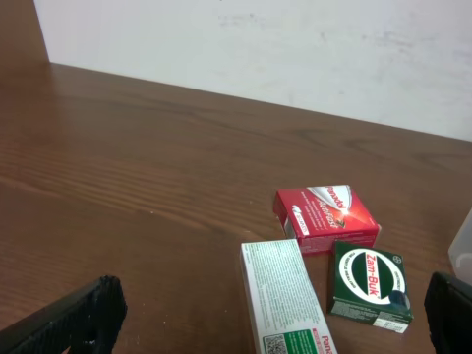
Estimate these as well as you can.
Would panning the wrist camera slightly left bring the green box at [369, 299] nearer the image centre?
no

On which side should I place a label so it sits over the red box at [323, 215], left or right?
right

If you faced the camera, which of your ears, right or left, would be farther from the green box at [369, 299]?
right

